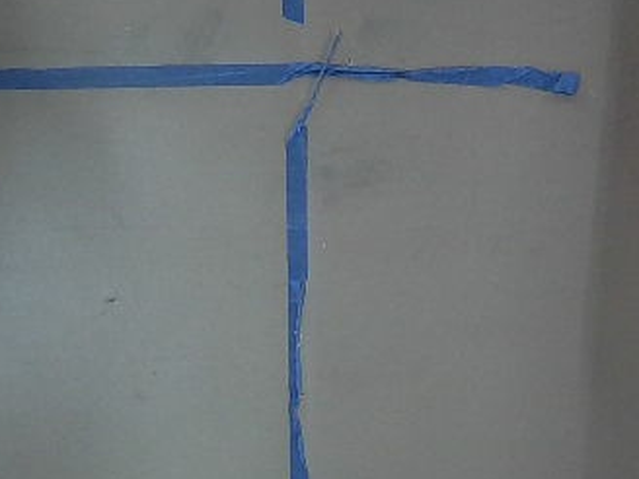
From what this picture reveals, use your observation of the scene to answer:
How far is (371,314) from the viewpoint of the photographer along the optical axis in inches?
17.78

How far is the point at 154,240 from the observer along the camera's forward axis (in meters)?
0.438

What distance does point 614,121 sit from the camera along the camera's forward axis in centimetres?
43.5

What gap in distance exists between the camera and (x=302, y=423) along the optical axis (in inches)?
18.24

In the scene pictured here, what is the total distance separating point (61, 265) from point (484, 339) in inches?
8.38

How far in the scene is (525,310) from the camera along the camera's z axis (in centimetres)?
45.5

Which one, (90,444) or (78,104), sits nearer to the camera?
(78,104)

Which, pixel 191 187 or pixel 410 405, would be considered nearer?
pixel 191 187

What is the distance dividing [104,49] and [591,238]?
25.1cm

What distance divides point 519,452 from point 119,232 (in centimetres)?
23.4

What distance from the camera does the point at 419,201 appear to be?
440 mm

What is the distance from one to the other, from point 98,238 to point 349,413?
0.505ft

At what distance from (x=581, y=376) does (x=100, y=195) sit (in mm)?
258

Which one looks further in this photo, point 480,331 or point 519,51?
point 480,331

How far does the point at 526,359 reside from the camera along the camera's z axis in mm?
460

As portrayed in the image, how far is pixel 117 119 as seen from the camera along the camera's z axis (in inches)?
16.69

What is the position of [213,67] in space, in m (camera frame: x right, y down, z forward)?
(-0.049, -0.080, 0.421)

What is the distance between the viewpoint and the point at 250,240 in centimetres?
44.0

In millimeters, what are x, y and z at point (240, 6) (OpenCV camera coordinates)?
(-36, -107, 415)

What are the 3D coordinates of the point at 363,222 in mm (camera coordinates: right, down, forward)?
(21, -8, 441)

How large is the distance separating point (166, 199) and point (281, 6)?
10.6cm
